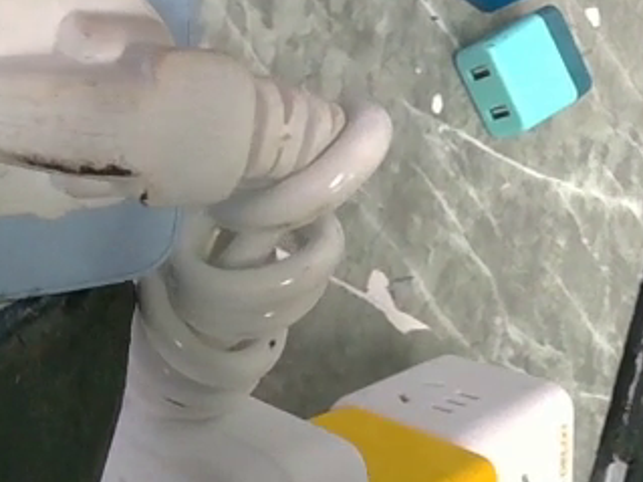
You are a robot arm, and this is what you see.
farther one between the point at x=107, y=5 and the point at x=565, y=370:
the point at x=565, y=370
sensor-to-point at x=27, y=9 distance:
9.6 centimetres
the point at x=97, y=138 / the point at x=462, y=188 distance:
27.3 centimetres
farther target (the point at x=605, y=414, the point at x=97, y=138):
the point at x=605, y=414
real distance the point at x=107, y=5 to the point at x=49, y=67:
1.2 centimetres
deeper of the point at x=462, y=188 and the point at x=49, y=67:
the point at x=462, y=188
